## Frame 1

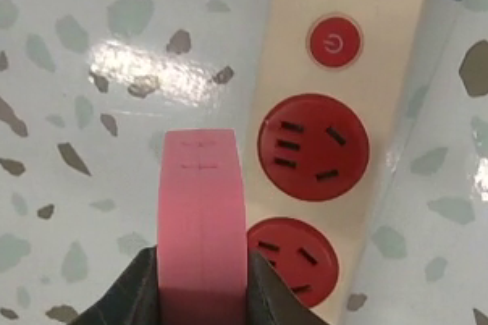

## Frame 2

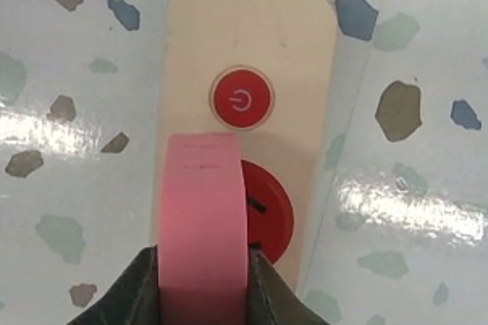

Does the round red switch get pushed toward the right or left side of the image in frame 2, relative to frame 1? Left
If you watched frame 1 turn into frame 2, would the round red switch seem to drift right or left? Left
